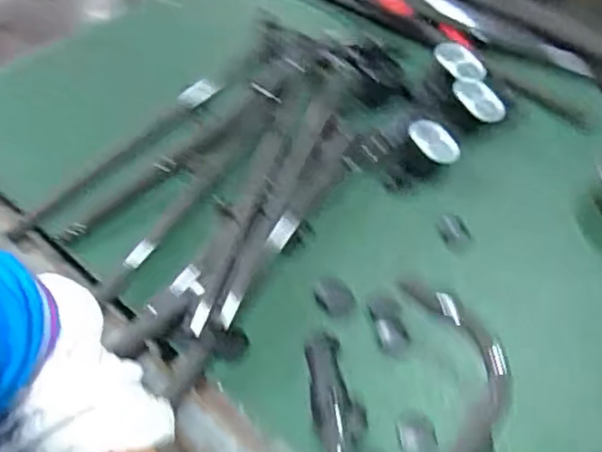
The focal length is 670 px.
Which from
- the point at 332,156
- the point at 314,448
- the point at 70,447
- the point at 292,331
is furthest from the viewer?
the point at 332,156

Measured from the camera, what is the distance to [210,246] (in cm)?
73.1

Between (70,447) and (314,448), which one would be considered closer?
(70,447)

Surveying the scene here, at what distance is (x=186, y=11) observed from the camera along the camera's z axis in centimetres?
106.3

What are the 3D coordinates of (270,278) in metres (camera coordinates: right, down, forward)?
(-0.033, 0.057, 0.715)

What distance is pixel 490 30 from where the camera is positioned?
1.091m

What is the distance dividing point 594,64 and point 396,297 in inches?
22.62

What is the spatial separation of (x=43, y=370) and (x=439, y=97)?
703mm

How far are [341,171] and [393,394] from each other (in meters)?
0.307

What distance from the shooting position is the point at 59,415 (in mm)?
379

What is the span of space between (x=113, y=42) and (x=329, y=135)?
1.213ft

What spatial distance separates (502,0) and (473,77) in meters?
0.205

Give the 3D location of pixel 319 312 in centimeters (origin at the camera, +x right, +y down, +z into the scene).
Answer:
(1.9, 9.3, 70.6)

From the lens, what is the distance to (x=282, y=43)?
955 mm

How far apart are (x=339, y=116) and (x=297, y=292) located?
0.894 feet

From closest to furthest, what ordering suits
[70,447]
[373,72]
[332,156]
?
1. [70,447]
2. [332,156]
3. [373,72]

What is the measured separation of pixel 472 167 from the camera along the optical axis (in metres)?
0.895

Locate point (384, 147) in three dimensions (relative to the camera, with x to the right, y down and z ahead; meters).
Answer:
(0.106, -0.100, 0.868)

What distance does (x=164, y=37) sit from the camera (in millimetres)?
1007

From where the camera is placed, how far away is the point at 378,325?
70.4 centimetres

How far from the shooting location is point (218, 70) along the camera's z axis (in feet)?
3.123

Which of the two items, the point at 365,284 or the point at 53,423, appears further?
the point at 365,284

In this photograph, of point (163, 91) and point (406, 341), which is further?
point (163, 91)
